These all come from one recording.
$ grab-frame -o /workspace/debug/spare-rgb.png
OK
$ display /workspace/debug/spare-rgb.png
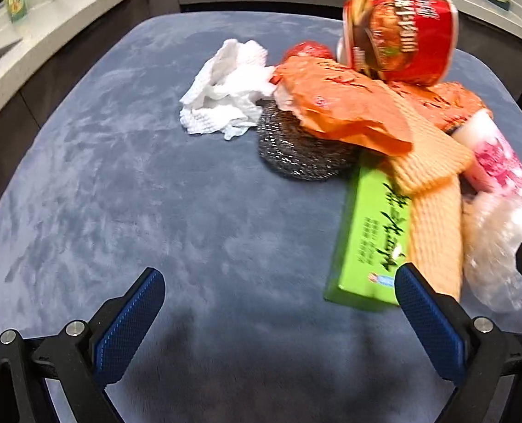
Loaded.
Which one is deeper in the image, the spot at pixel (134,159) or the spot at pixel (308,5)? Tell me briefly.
The more distant is the spot at pixel (308,5).
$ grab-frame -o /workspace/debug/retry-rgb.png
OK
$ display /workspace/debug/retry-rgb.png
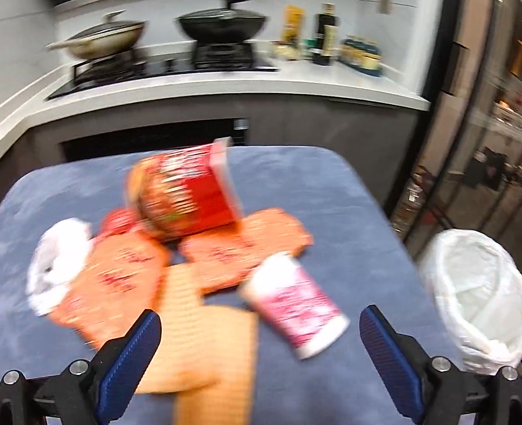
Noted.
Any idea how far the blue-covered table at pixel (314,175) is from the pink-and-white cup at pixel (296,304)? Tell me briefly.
It's about 28.8 cm.
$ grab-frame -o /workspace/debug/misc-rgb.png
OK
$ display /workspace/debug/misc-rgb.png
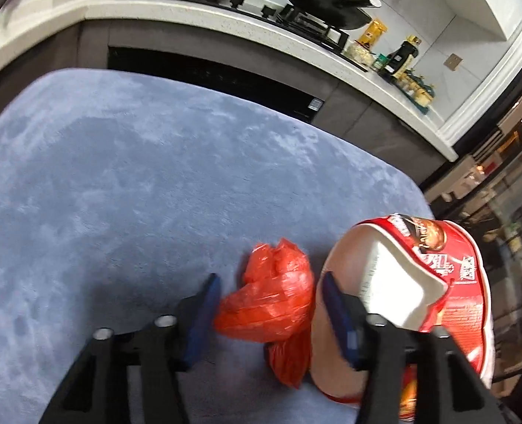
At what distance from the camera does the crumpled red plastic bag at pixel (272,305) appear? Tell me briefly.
I'd say 10.1 cm.
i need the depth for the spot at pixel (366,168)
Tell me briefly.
Looks like 30.1 cm.
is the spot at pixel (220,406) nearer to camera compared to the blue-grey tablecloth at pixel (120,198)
yes
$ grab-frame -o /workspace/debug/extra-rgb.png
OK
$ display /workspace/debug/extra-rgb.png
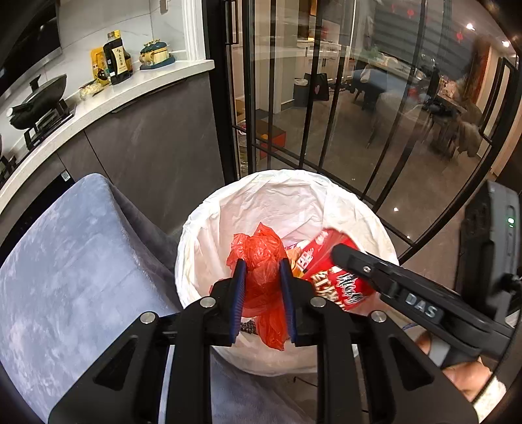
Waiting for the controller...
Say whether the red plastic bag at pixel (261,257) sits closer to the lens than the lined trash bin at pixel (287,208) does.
yes
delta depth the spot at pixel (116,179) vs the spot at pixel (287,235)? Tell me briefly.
Around 22.6 cm, I think.
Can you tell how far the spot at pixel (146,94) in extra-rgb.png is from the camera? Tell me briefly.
About 50.1 cm from the camera.
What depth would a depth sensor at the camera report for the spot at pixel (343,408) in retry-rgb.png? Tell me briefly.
Around 19.0 cm.
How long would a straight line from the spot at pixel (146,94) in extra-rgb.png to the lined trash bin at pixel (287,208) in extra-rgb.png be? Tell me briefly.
My estimate is 59.8 cm.
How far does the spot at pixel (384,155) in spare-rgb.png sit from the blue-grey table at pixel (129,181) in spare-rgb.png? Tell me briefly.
I'd say 19.9 cm.
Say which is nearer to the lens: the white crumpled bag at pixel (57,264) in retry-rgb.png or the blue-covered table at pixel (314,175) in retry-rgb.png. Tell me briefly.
I'd say the white crumpled bag.
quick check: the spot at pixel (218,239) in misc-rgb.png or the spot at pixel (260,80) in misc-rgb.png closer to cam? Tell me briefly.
The spot at pixel (218,239) in misc-rgb.png is nearer the lens.
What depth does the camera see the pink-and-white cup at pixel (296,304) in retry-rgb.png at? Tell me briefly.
The camera is 20.6 cm from the pink-and-white cup at pixel (296,304) in retry-rgb.png.
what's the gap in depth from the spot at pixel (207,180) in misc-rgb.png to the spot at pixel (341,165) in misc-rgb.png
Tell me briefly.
Approximately 10.0 cm.
